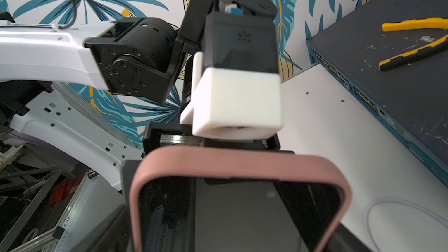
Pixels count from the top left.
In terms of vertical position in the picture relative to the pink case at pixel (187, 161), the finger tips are further down.
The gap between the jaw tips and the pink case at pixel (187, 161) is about 5 cm.
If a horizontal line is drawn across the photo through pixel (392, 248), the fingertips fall above it.
